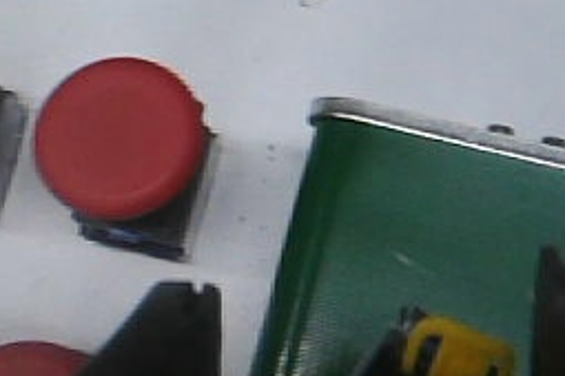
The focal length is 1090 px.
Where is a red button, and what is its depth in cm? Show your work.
Pixel: (118, 138)
Opposite edges: (61, 197), (178, 80)
Size in the image = √((178 − 61)² + (197 − 80)²) = 165 px
Physical size ≈ 3.7 cm
Distance from the camera = focal length × physical size / size in the image = 1090 × 3.7 / 165 = 24.4 cm
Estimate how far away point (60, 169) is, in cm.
24.8
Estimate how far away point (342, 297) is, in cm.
24.7
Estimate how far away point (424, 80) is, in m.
0.331
